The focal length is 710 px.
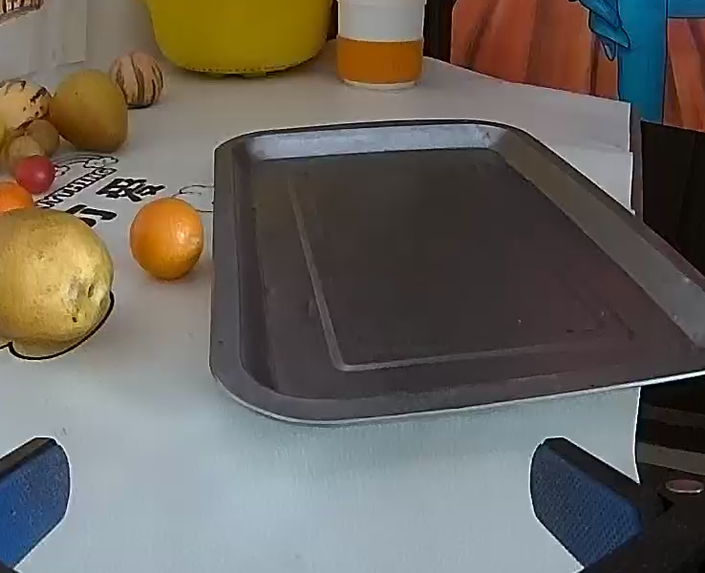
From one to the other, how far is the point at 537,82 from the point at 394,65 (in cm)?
38.7

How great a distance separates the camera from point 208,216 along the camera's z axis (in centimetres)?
37.3

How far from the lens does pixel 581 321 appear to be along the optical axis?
28.1cm

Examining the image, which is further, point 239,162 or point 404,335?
point 239,162

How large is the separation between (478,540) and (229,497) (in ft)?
0.236

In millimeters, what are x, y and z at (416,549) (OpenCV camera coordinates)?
(18, 71, 184)

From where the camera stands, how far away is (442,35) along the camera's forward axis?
0.931 m

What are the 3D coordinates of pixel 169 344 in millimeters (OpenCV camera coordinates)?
(-70, 22, 267)

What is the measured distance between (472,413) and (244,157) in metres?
0.262

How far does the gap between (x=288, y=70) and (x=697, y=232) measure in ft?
2.079

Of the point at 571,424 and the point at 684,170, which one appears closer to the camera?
the point at 571,424

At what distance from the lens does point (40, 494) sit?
0.344 ft

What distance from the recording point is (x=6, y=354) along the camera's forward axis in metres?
0.252

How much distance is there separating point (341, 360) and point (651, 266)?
0.488ft

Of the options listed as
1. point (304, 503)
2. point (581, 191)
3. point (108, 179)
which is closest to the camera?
point (304, 503)

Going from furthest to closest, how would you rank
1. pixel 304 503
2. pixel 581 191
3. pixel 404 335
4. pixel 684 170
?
pixel 684 170
pixel 581 191
pixel 404 335
pixel 304 503

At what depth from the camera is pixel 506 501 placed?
20.0 centimetres

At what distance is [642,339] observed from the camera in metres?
0.266

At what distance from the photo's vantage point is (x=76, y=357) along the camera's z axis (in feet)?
0.836

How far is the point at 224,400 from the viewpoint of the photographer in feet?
0.782

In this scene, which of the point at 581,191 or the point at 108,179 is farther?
the point at 108,179

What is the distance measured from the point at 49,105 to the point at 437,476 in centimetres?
38.9

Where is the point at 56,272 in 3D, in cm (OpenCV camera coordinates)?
(-10.2, -0.5, 23.4)
